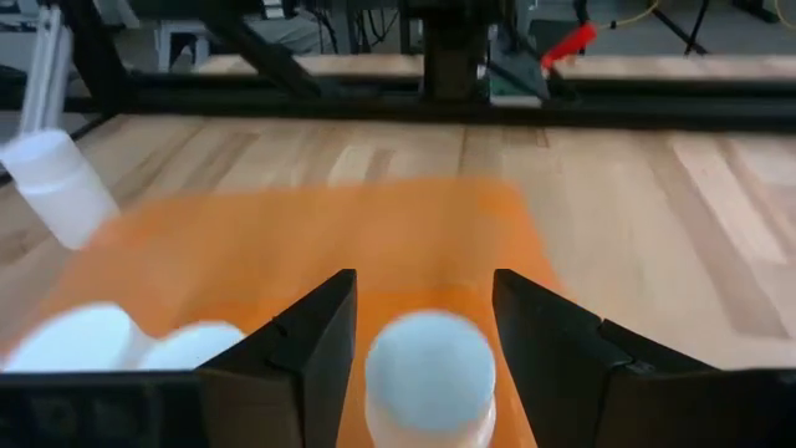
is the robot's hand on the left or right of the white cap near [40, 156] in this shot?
right
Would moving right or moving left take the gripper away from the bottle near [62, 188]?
right
